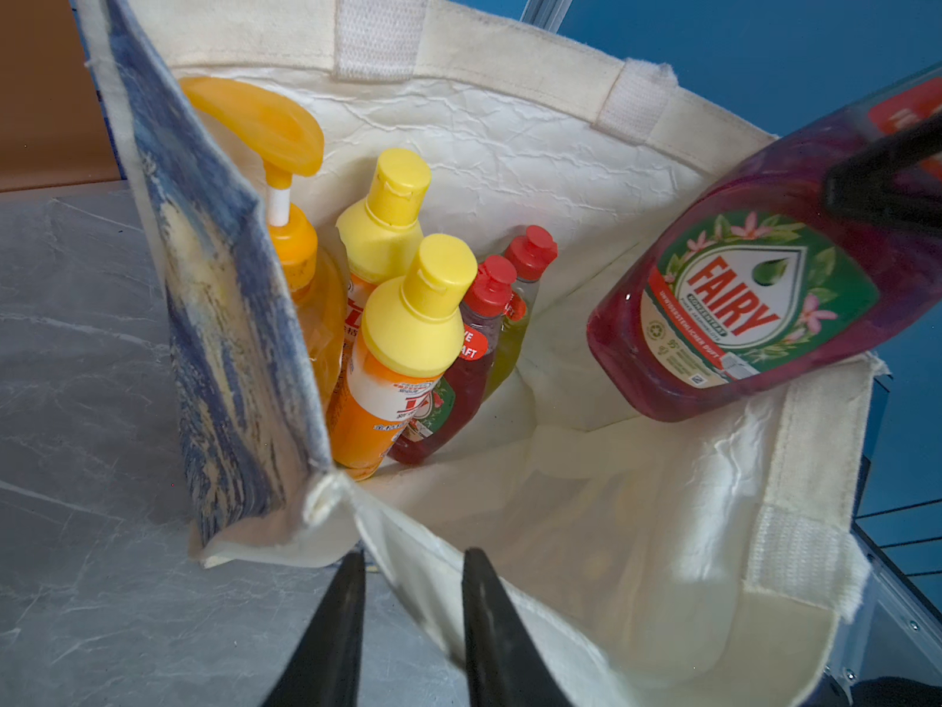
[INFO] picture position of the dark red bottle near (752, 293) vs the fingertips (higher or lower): higher
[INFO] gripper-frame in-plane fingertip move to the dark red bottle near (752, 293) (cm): 15 right, 3 up
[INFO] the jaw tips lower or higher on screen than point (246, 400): lower
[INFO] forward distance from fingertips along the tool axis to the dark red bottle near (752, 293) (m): 0.11
